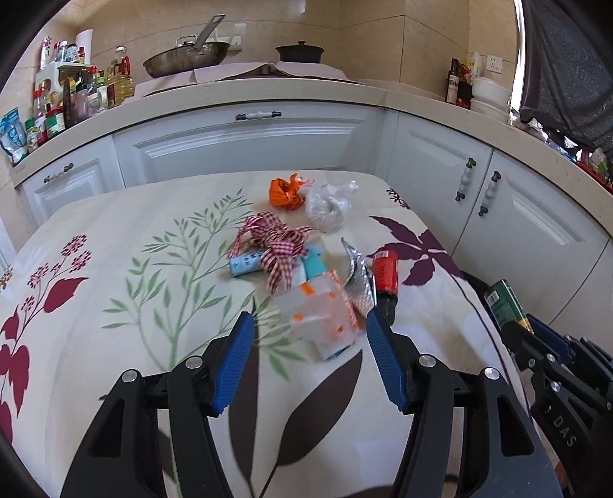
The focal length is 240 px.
**Of the spot at pixel 417,142 and the spot at pixel 331,389, which is a longer way from the camera? Tell me briefly.**
That's the spot at pixel 417,142.

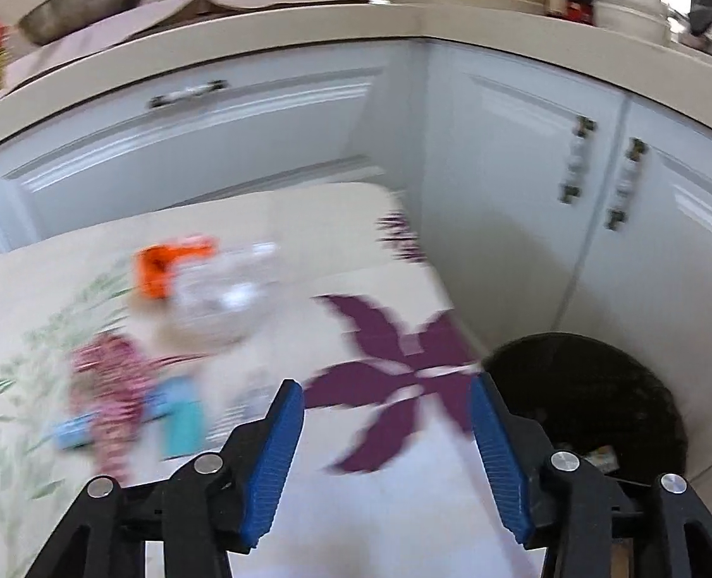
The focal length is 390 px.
**Of the spot at pixel 238,407 and the spot at pixel 542,232, which is a longer way from the camera? Tell me briefly.**
That's the spot at pixel 542,232.

